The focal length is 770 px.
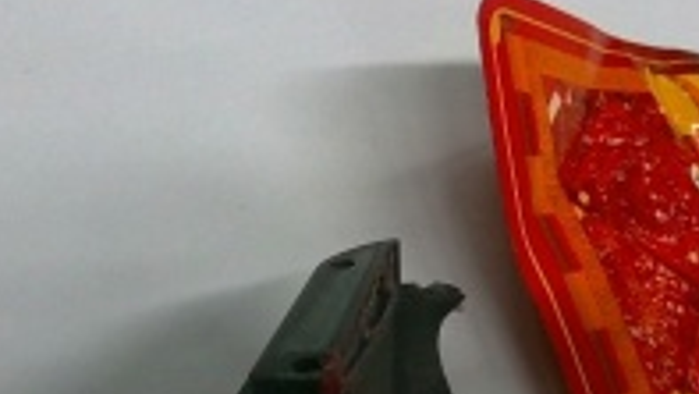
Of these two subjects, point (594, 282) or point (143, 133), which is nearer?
point (594, 282)

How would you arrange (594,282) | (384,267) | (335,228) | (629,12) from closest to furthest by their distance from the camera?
1. (384,267)
2. (594,282)
3. (335,228)
4. (629,12)

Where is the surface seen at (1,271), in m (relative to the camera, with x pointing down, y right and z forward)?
(0.012, -0.052, 0.129)

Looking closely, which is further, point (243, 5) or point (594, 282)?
point (243, 5)

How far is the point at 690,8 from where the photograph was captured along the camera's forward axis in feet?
0.67

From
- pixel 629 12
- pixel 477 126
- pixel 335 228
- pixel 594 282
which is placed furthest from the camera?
pixel 629 12

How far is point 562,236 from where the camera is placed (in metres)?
0.13

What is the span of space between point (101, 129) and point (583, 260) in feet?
0.28

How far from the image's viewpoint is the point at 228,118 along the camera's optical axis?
0.501 ft

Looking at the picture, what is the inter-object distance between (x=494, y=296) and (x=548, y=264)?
21 mm

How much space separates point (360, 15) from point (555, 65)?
0.152 feet

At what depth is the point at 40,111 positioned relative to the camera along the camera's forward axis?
5.72 inches

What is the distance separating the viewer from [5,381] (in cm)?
12.0

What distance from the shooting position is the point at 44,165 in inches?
5.51

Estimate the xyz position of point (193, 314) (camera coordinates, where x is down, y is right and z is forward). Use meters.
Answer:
(0.019, -0.025, 0.131)

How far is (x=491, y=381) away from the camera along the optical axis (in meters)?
0.13

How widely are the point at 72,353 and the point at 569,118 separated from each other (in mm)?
95

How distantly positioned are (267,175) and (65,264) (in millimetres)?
37

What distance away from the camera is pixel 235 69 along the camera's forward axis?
6.26 inches

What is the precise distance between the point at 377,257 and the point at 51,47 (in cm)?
8.6

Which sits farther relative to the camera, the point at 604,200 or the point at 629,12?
the point at 629,12

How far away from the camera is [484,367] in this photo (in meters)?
0.14

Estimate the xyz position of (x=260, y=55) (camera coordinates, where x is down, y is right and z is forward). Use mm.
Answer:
(-28, -16, 162)
